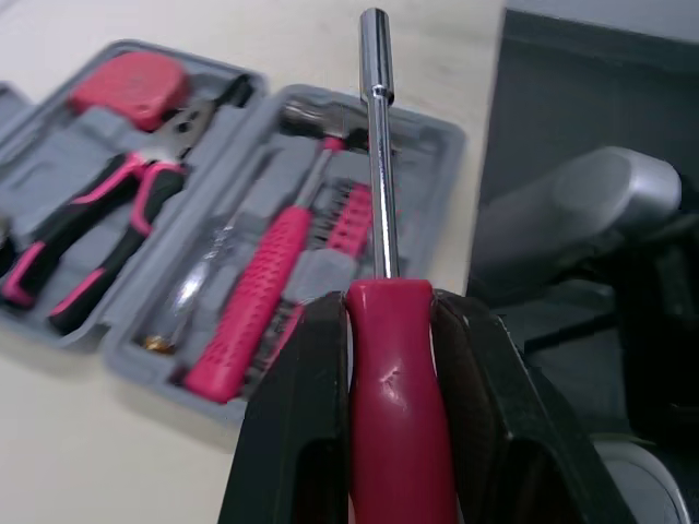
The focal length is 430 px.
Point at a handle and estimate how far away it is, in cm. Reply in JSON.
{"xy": [216, 376], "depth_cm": 17.2}
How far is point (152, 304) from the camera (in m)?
0.19
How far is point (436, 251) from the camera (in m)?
0.23
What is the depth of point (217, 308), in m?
0.20
